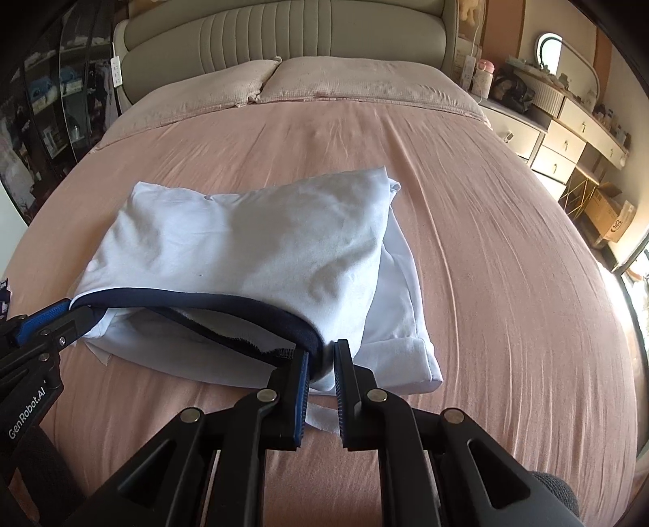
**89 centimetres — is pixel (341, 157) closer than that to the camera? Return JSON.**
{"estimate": true}

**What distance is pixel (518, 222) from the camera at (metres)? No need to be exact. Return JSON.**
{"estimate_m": 0.28}

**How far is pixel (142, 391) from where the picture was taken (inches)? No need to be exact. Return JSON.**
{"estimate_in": 7}

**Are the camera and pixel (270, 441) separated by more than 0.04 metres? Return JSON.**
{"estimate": true}

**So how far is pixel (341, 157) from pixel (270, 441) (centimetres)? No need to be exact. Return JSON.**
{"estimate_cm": 39}

